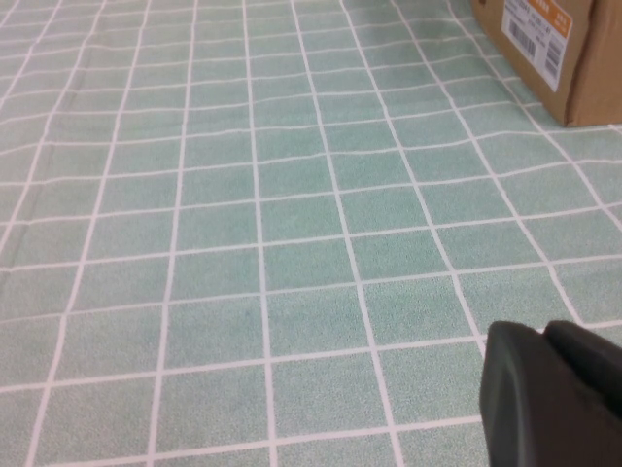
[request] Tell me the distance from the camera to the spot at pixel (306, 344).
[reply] 10.6 inches
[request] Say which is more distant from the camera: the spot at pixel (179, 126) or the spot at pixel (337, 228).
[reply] the spot at pixel (179, 126)
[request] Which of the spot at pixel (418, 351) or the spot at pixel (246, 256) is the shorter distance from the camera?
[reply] the spot at pixel (418, 351)
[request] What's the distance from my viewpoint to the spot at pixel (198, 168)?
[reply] 14.9 inches
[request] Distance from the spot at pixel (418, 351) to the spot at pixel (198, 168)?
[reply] 7.6 inches
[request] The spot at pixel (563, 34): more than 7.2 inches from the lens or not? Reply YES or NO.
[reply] YES
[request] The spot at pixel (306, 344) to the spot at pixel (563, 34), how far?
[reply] 10.4 inches
